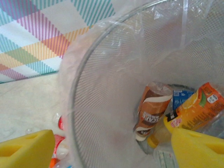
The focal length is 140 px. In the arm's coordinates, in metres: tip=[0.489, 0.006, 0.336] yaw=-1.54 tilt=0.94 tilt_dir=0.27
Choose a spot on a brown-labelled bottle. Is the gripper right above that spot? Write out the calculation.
Brown-labelled bottle: pixel (150, 110)
Where the gripper would land: (148, 145)
Offset right in the image: about 0.019 m
Offset up in the image: about 0.065 m
Image right, in the arm's axes = (cos(yaw), sin(yaw)) = (cos(-1.54), sin(-1.54)) = (0.031, -1.000)
Image up, in the arm's axes = (-sin(yaw), cos(yaw)) = (1.000, 0.031)
Move = offset right * image right + offset up * image up = 0.019 * (0.031, -1.000) + 0.065 * (1.000, 0.031) = (0.066, -0.017) m
Target = tip + move = (0.489, 0.006) + (0.066, -0.017) = (0.555, -0.011) m
Length of the move = sqrt(0.066^2 + (-0.017)^2) = 0.068 m
Lined up (within 0.02 m)? 0.068 >= 0.02, so no
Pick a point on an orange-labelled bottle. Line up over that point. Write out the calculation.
Orange-labelled bottle: pixel (199, 105)
Where the gripper would land: (148, 145)
Offset right in the image: about 0.110 m
Offset up in the image: about 0.066 m
Image right, in the arm's axes = (cos(yaw), sin(yaw)) = (cos(-1.54), sin(-1.54)) = (0.031, -1.000)
Image up, in the arm's axes = (-sin(yaw), cos(yaw)) = (1.000, 0.031)
Move = offset right * image right + offset up * image up = 0.110 * (0.031, -1.000) + 0.066 * (1.000, 0.031) = (0.069, -0.108) m
Target = tip + move = (0.489, 0.006) + (0.069, -0.108) = (0.558, -0.102) m
Length of the move = sqrt(0.069^2 + (-0.108)^2) = 0.128 m
Lined up before moving (within 0.02 m)? 0.128 >= 0.02, so no
